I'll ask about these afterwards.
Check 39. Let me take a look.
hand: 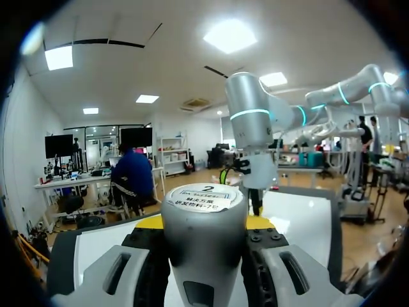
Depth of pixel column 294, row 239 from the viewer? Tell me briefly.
Roughly 0.27 m.
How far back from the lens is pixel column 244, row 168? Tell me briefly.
Maybe 0.28 m.
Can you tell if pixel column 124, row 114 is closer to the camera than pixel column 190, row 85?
No
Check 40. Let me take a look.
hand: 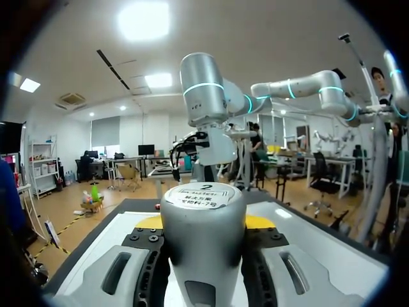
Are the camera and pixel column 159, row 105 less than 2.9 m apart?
No
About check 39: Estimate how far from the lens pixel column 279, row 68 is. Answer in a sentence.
Pixel column 279, row 68 sits about 2.14 m away.
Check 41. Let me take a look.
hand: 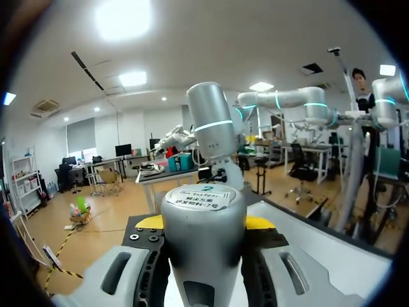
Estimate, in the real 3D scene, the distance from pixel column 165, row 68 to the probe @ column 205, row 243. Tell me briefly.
roughly 3.07 m
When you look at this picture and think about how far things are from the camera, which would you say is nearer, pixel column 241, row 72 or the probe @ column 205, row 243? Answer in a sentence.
The probe @ column 205, row 243 is nearer the lens.
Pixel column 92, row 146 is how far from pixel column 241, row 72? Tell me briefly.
Best guess: 5.43 m.
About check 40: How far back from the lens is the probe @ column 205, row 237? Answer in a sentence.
That's 0.06 m.
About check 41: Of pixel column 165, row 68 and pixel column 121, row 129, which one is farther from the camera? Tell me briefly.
Probably pixel column 121, row 129.
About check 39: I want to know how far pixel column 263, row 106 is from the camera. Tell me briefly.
Estimated at 0.27 m.
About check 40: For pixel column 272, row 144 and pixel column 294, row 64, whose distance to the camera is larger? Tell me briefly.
pixel column 272, row 144
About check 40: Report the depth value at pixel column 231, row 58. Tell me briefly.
Roughly 2.00 m from the viewpoint.
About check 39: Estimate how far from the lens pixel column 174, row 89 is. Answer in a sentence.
That's 3.18 m.
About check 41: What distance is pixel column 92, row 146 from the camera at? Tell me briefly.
About 3.64 m from the camera.
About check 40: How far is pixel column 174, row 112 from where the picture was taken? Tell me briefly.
Roughly 4.77 m from the viewpoint.
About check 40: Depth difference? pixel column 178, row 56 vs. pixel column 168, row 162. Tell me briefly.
0.28 m more distance.
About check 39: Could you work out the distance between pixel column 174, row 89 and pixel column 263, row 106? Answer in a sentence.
It comes to 3.53 m.
